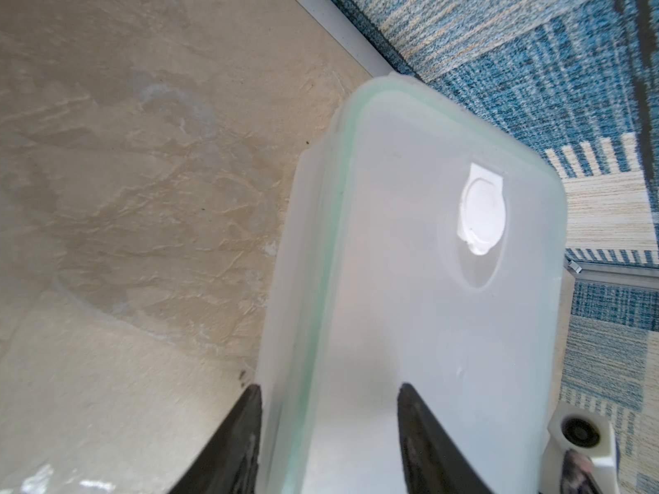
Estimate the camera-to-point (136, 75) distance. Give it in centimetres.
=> 10.8 cm
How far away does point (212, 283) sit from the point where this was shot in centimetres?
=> 12.9 cm
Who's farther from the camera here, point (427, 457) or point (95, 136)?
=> point (95, 136)
